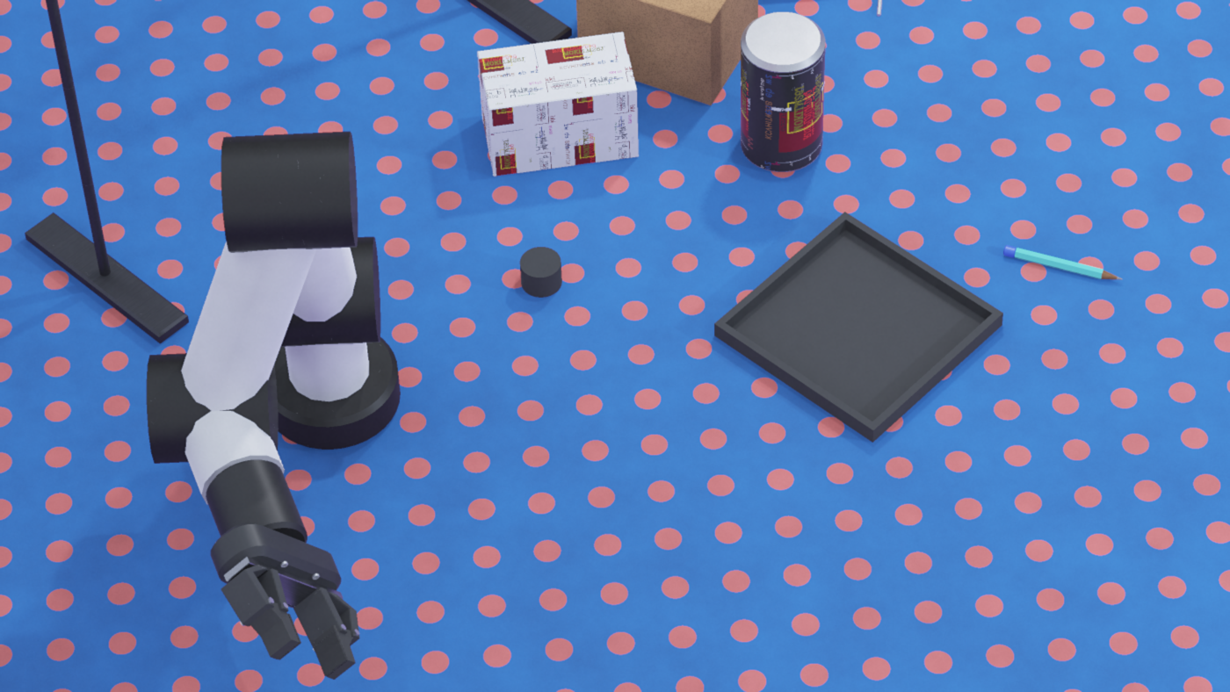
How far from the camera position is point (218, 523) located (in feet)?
8.367

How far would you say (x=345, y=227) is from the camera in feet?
8.042

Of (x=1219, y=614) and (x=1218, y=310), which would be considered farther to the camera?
(x=1218, y=310)

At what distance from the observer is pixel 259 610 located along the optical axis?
2467 millimetres

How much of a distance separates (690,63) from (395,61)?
0.252 metres

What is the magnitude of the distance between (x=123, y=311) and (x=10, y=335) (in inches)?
3.50

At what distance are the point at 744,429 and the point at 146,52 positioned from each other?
2.089 feet

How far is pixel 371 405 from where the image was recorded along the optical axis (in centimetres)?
274.8

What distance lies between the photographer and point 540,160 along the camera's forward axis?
2.937 m

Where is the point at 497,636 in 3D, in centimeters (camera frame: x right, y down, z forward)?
(-8.5, 21.0, 265.1)

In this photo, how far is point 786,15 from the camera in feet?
9.451

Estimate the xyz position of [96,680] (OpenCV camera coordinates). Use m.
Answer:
(-0.372, 0.240, 2.635)

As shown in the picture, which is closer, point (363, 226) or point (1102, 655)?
point (1102, 655)

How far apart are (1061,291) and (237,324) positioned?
27.13 inches

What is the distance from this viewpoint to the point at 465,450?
2.763m

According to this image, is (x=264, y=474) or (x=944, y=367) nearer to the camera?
(x=264, y=474)

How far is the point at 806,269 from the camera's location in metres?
2.868
